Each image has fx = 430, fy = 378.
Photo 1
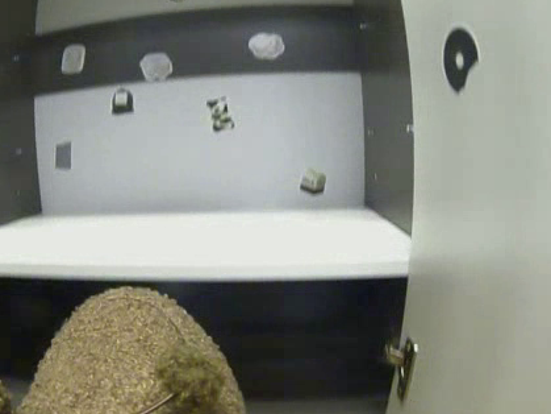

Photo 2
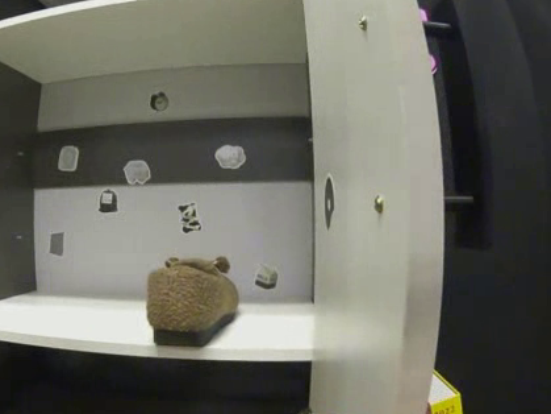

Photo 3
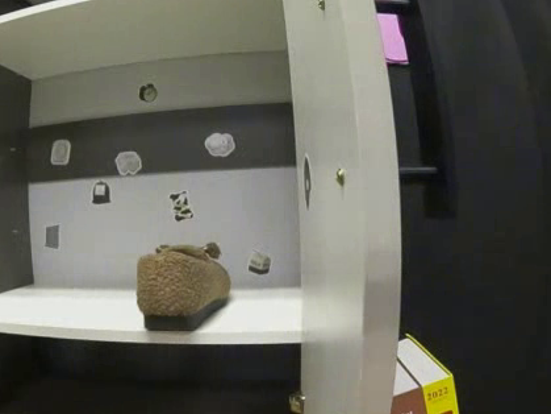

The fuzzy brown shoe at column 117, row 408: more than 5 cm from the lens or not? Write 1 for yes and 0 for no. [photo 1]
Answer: 1
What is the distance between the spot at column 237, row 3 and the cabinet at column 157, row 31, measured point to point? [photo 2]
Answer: approx. 13.7 cm
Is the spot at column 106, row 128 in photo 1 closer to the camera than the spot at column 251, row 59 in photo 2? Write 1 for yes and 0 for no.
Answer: 1
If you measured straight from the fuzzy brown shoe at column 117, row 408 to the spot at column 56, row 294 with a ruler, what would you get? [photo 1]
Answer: approx. 58.9 cm
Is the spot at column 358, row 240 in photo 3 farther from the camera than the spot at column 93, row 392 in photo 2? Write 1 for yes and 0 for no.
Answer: 0
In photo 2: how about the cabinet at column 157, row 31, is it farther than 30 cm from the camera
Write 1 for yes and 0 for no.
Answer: 1
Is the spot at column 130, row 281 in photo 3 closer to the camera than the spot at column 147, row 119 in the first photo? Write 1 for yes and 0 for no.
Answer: 0
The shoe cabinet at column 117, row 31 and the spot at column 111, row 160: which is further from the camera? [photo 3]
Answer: the spot at column 111, row 160
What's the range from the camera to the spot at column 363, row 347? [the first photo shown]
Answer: approx. 52.2 cm
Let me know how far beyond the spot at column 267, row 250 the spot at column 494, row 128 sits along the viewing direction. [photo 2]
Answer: approx. 15.9 cm
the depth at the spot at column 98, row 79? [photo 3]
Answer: approx. 70.0 cm
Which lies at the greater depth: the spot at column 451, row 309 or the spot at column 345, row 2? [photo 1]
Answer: the spot at column 345, row 2
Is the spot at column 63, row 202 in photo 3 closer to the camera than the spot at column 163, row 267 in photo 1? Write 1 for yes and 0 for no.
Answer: 0
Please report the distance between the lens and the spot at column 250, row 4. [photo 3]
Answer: approx. 52.1 cm
